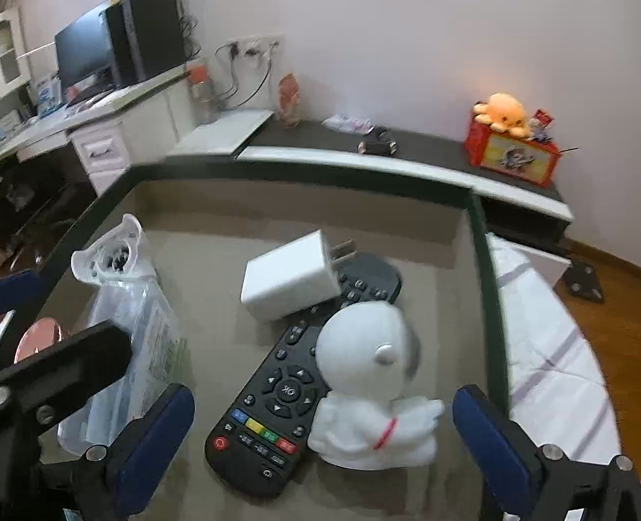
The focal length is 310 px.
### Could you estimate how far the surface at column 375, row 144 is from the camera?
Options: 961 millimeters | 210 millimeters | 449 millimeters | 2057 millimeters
961 millimeters

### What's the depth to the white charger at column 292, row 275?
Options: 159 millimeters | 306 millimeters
159 millimeters

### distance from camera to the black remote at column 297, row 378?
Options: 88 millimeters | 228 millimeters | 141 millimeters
141 millimeters

